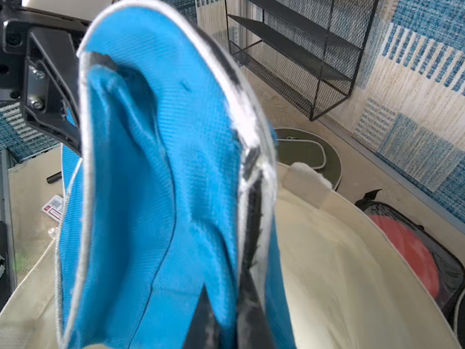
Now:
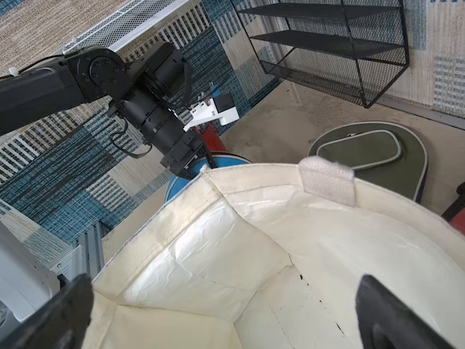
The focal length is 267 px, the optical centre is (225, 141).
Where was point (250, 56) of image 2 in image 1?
[218, 30]
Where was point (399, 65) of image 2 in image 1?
[343, 94]
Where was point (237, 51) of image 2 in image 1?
[207, 20]
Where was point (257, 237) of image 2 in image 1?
hidden
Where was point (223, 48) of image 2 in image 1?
[196, 11]
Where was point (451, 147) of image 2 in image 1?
[358, 171]
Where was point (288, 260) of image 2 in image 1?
hidden
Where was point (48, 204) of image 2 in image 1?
out of view
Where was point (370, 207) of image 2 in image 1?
[330, 211]
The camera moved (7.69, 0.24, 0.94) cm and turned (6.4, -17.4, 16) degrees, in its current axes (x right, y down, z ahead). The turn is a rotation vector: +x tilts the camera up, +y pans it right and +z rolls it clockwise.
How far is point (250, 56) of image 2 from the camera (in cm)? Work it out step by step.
Match in image 1: (218, 30)
Lens distortion: small, but non-square pixels can throw off triangulation
Depth by eye: about 82.9 cm
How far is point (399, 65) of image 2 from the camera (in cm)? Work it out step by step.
Match in image 1: (343, 94)
Lens distortion: small
Corrected for the turn = (343, 94) rotated by (-6.4, 17.4, -16) degrees = (435, 69)
Disparity in x = 435 - 399 = 36 px
Pixels from centre = 435 - 225 = 210 px
Depth = (focal length * move right - pixels from centre * move ahead) / disparity = (267 * 7.69 - 210 * 0.94) / 36 = (2053.23 - 197.4) / 36 = 1855.83 / 36 = 51.6 cm
